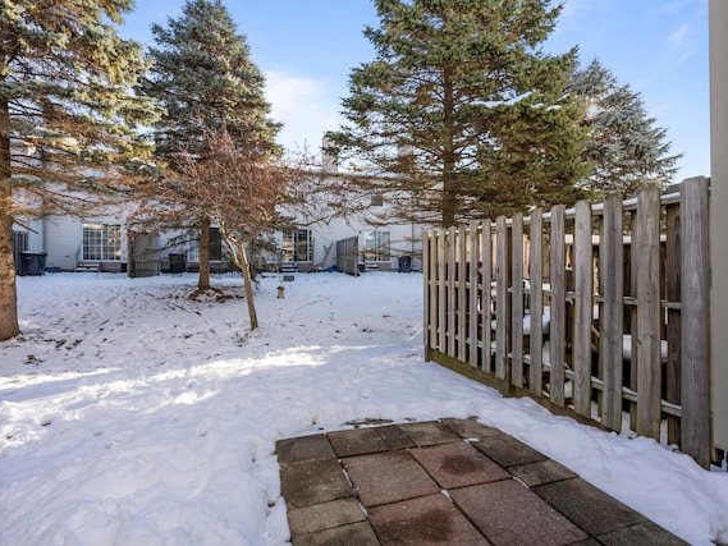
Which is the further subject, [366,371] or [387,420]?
[366,371]

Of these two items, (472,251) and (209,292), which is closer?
(472,251)

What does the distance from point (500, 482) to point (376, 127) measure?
771cm

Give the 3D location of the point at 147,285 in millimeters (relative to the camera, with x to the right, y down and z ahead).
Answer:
(-6852, 407, 13087)

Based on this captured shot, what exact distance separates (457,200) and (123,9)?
764cm

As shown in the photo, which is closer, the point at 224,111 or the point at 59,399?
the point at 59,399

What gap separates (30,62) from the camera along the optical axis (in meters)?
7.56

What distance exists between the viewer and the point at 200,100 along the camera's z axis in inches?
460

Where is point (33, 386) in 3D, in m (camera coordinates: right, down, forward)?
(-3.98, 1.38, 5.00)

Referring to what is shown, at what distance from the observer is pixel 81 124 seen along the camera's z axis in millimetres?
7631

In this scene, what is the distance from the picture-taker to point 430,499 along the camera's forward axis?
7.15ft

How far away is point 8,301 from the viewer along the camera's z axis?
787 centimetres

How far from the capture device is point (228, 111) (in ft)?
38.6

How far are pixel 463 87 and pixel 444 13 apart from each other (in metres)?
1.60

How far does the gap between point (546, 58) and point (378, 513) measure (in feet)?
28.9

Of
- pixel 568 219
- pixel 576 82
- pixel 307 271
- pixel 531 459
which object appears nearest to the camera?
pixel 531 459

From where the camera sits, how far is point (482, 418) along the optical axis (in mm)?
3299

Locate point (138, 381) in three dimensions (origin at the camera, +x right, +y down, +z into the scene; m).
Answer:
(-2.71, 1.31, 4.97)

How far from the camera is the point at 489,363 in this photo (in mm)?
4142

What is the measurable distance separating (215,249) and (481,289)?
17.0 metres

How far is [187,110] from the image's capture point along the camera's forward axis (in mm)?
11411

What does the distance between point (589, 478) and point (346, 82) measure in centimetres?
882

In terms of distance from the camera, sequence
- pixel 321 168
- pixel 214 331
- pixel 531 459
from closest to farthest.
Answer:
pixel 531 459
pixel 214 331
pixel 321 168
